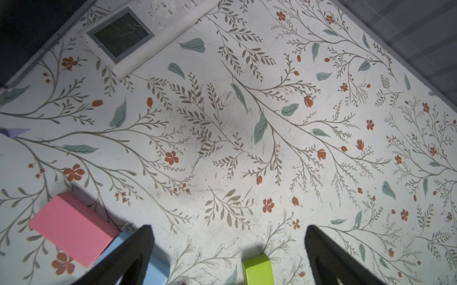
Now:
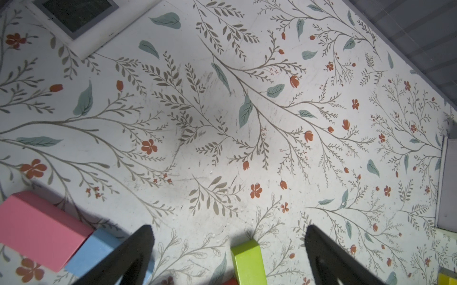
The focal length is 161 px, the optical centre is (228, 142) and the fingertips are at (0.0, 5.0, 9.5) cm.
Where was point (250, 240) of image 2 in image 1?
[261, 254]
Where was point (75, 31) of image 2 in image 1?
[117, 56]
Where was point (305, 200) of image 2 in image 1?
[317, 218]
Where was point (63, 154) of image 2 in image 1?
[99, 161]
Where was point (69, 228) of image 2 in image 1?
[100, 229]
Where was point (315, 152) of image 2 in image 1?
[328, 170]
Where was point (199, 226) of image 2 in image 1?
[212, 236]
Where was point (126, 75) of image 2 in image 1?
[155, 93]
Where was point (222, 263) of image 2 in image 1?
[232, 274]
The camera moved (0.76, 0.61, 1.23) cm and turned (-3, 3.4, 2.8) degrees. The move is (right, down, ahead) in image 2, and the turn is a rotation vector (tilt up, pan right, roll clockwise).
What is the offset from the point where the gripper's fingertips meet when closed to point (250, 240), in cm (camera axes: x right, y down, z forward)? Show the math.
In image 1: (261, 254)
Lens distortion: small
With the camera's turn undone = (261, 254) rotated by (3, -3.4, -2.8) degrees = (255, 239)
Disparity in x = 255 - 250 = 5 px, too small to triangulate
Depth ~ 18.4 cm
Right of the camera ~ 2.6 cm
Down from the camera ~ 10.6 cm
Offset = (right, down, depth) - fingertips = (2.6, 10.6, 18.4) - (0.0, 5.0, 9.5) = (2.6, 5.6, 8.9) cm
Would the fingertips close on that exact spot? no
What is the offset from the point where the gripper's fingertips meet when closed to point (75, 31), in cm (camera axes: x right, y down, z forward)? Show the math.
In image 1: (117, 56)
Lens distortion: small, but non-square pixels can throw off triangulation
Depth ~ 13.8 cm
Right of the camera ~ -13.2 cm
Down from the camera ~ -9.0 cm
Offset = (right, down, depth) - fingertips = (-13.2, -9.0, 13.8) - (0.0, 5.0, 9.5) = (-13.2, -14.0, 4.3) cm
Would the fingertips close on that exact spot? no
